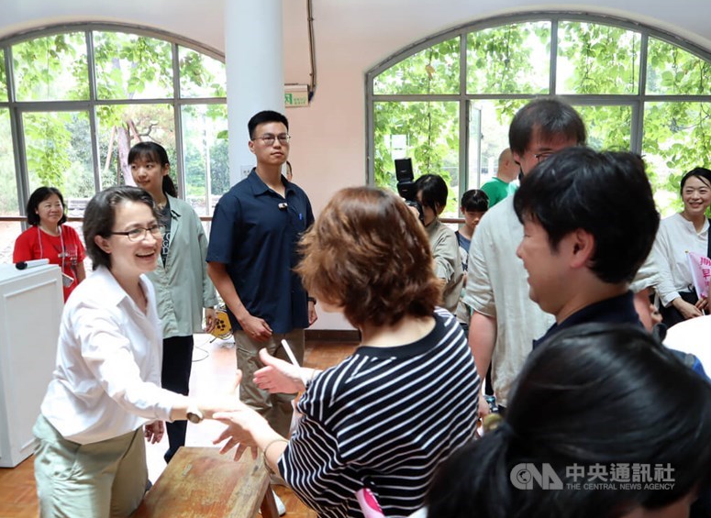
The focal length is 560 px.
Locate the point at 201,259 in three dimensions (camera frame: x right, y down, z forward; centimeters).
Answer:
(-76, 0, 277)

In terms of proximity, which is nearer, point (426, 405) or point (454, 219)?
point (426, 405)

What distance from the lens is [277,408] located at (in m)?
2.57

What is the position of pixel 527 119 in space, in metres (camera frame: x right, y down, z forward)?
(0.46, -0.37, 1.51)

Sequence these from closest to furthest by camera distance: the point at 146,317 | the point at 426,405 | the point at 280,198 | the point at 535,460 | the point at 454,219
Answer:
the point at 535,460, the point at 426,405, the point at 146,317, the point at 280,198, the point at 454,219

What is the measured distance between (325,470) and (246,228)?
1.60 meters

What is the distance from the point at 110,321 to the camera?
1.49 metres

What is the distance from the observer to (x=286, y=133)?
2503 mm

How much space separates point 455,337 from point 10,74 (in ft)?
20.6

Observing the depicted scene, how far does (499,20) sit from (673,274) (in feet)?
9.43

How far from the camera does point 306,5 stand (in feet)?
15.3

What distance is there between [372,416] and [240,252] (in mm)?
1645

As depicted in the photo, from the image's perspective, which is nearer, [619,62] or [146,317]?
[146,317]

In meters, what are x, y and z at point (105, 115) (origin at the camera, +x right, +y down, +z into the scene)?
(-2.54, -1.46, 5.71)

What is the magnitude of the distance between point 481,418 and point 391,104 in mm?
3900

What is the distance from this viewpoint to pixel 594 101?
5.22 m

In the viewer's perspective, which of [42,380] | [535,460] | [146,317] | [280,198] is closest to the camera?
[535,460]

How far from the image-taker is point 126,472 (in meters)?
1.68

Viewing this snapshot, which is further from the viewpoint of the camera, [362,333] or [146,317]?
[146,317]

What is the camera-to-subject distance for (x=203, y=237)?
2805 mm

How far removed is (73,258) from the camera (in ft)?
12.9

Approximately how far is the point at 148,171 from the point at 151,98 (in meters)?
3.39

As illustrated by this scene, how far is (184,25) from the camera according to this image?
4977 millimetres
